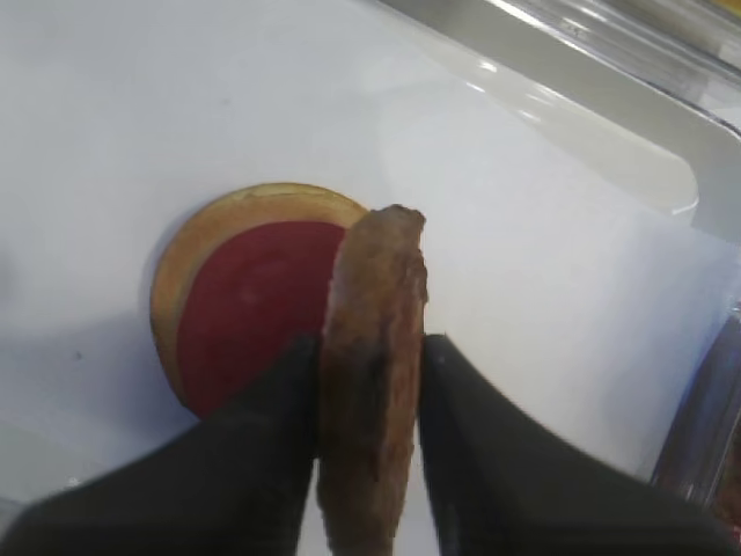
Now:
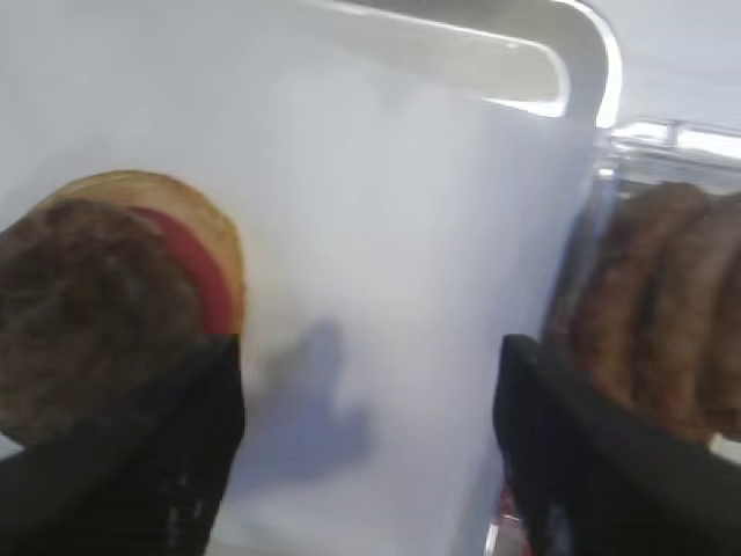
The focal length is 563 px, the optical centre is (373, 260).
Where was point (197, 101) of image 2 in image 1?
[386, 135]
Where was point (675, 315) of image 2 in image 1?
out of view
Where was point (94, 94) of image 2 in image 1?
[287, 102]
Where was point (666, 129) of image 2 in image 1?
out of view
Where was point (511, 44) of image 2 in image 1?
[670, 156]
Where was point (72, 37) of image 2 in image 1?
[280, 41]
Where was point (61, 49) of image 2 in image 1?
[266, 49]
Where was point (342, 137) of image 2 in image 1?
[511, 202]
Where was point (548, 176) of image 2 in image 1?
[679, 280]
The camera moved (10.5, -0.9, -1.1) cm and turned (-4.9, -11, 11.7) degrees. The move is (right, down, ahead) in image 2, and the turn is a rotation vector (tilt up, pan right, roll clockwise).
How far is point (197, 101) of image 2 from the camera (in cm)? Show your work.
In image 1: (386, 135)
Lens distortion: small
With the camera's turn undone = (386, 135) rotated by (4.9, 11, -11.7) degrees = (465, 69)
Parallax in x = 465 - 197 = 268 px
Pixels from centre = 465 - 373 = 92 px
Depth = (focal length * move right - pixels from centre * move ahead) / parallax = (563 * 10.5 - 92 * (-1.1)) / 268 = (5911.5 - (-101.2)) / 268 = 6012.7 / 268 = 22.4 cm
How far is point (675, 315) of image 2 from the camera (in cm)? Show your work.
In image 1: out of view, so can't triangulate
Depth ≈ 17.7 cm
